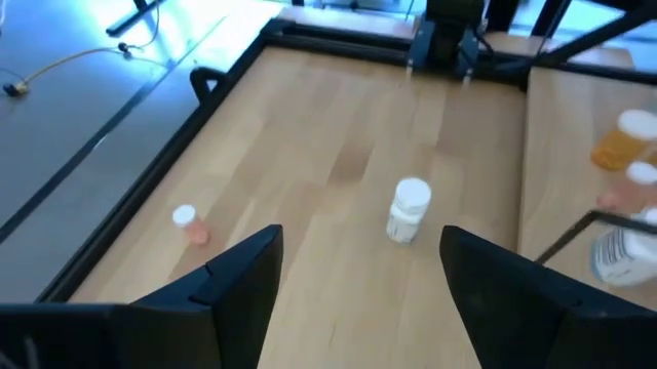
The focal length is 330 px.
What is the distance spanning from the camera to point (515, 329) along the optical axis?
69mm

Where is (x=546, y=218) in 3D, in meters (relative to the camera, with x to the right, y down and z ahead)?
(0.255, 0.037, 0.389)

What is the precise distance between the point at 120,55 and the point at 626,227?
9.335 feet

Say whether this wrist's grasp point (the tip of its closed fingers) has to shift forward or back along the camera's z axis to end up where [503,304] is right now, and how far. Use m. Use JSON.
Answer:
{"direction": "back", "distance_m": 0.036}

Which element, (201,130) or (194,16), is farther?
(194,16)

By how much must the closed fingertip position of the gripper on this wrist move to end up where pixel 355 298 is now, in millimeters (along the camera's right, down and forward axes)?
(18, 111, 277)

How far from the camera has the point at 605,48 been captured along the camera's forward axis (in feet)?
2.003

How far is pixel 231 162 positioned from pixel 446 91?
0.398m

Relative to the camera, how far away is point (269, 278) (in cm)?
9.6

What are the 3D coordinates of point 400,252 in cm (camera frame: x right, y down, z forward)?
(8.8, 8.2, 41.9)

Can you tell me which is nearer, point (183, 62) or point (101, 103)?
point (101, 103)

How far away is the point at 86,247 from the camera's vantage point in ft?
1.378

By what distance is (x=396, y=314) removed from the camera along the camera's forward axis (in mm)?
375

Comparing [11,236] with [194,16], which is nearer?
[11,236]

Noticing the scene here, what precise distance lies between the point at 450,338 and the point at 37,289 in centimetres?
164.5

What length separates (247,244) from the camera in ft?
0.299

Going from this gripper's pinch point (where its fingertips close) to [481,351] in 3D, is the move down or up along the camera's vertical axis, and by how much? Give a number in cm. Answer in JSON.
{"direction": "down", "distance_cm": 2.2}

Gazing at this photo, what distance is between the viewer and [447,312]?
37.3cm

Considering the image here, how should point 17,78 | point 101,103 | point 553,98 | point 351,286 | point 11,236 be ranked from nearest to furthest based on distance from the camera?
point 351,286 → point 553,98 → point 11,236 → point 101,103 → point 17,78

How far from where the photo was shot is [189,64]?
222.4 centimetres

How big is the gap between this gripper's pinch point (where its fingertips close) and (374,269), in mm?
312

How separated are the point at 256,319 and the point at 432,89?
600 mm

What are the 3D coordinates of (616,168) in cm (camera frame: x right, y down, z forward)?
(36.7, -2.5, 42.3)

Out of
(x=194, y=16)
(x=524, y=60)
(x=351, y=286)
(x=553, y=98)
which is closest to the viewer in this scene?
(x=351, y=286)

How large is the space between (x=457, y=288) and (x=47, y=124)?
2.532m

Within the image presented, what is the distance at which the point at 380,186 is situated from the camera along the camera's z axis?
1.583 feet

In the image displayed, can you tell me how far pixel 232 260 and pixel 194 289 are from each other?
0.015 meters
